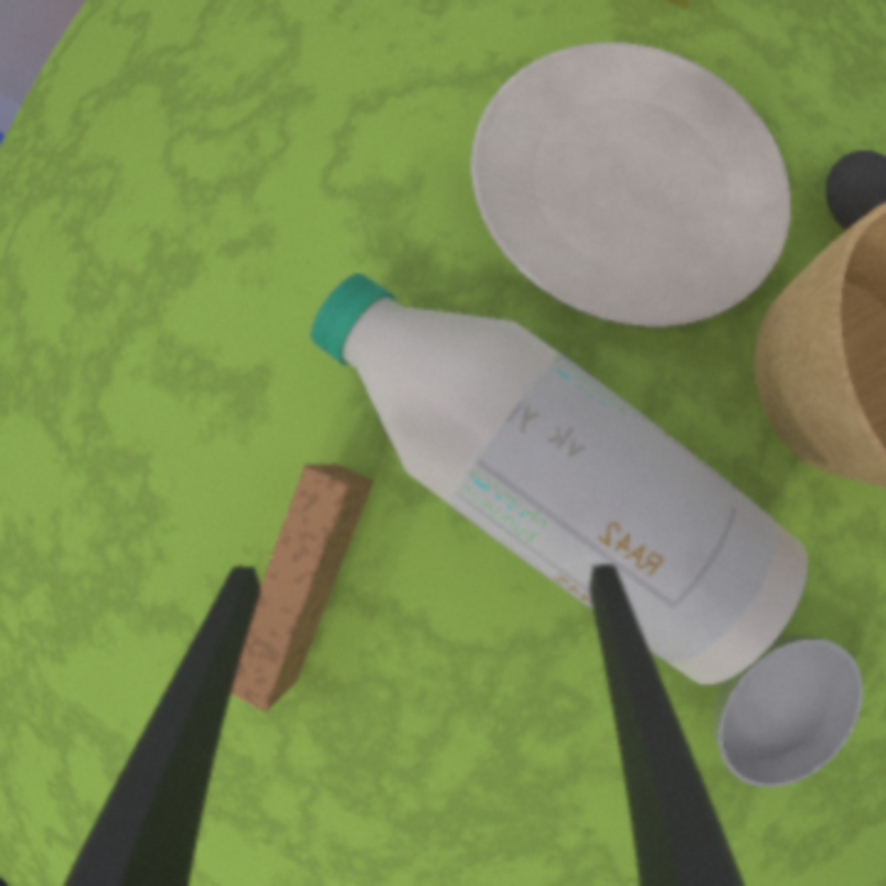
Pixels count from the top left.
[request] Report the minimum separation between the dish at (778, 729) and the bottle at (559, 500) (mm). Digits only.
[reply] 22
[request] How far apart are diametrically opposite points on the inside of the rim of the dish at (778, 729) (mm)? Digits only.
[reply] 63
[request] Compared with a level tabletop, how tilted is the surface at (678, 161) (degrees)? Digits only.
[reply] 0
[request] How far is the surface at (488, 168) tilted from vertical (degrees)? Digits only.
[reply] 61
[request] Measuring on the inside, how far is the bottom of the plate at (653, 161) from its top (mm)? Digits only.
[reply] 11
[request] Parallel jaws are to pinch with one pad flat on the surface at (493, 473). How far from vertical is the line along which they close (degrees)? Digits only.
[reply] 25
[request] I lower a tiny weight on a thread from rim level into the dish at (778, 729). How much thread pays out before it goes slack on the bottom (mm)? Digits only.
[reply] 17
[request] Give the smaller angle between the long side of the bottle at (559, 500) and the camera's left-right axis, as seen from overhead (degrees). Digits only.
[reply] 37
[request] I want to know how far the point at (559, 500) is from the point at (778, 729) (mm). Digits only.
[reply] 158
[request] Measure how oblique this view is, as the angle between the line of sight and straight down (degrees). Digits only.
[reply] 7
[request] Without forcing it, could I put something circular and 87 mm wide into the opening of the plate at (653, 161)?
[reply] yes
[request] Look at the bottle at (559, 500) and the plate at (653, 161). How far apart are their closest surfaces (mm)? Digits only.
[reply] 23
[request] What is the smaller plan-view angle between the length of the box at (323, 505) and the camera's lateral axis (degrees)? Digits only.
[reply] 67
